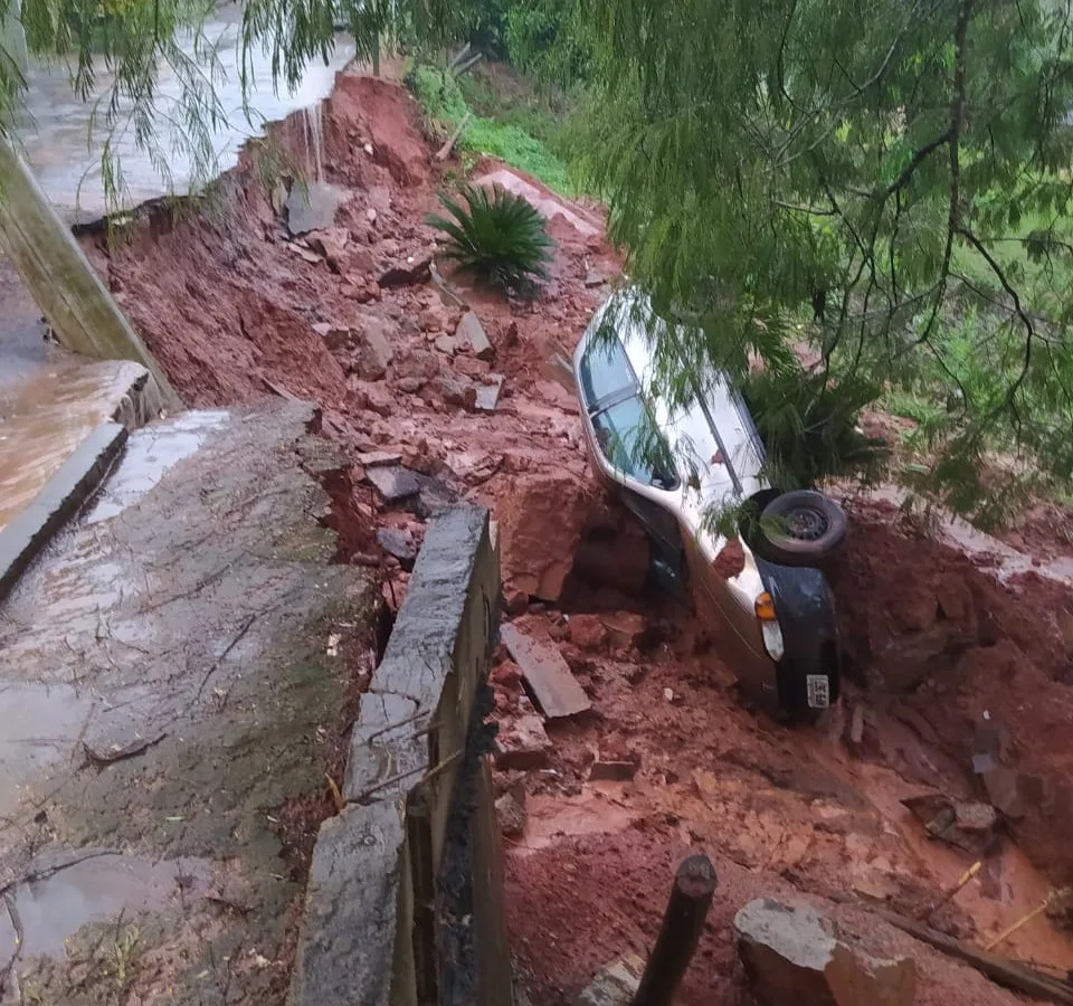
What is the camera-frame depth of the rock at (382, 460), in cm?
523.0
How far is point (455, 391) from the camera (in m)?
7.33
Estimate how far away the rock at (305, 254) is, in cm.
762.5
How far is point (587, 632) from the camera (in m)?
5.76
